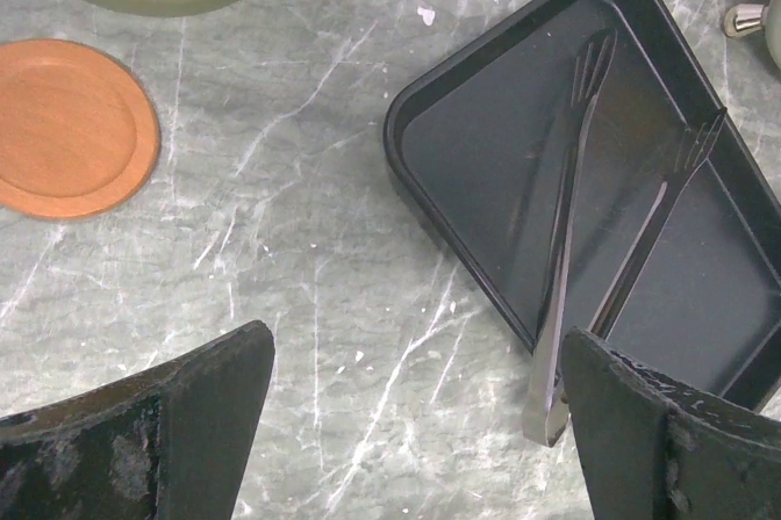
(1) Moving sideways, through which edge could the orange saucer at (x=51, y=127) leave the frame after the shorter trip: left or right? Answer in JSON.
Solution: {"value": "left"}
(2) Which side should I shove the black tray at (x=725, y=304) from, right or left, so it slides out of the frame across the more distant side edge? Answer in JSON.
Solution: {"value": "right"}
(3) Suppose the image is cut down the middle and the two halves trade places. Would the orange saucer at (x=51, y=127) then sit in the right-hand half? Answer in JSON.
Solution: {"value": "yes"}
